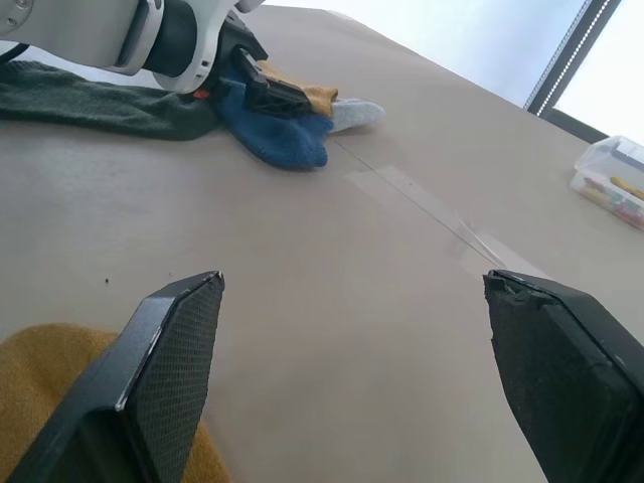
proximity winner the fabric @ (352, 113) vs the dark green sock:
The dark green sock
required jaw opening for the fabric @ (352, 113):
2.9 cm
